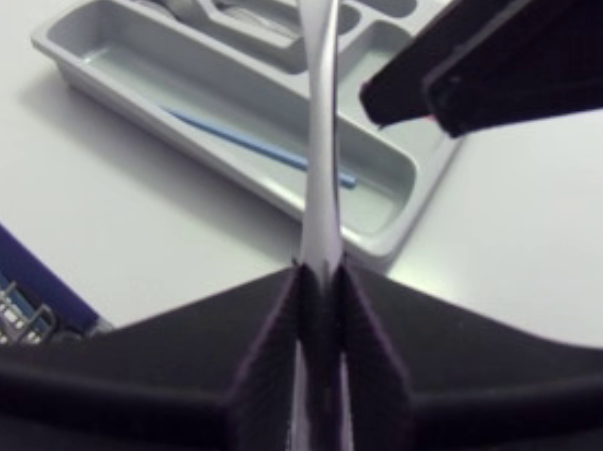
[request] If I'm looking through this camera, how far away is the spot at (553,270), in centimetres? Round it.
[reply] Approximately 33 centimetres
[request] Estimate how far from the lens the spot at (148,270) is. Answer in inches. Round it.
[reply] Approximately 13 inches
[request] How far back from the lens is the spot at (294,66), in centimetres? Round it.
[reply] Approximately 42 centimetres
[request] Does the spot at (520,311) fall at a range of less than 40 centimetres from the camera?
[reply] Yes
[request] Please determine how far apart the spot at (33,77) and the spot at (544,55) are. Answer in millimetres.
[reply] Approximately 475 millimetres
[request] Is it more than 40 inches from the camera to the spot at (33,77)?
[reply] No
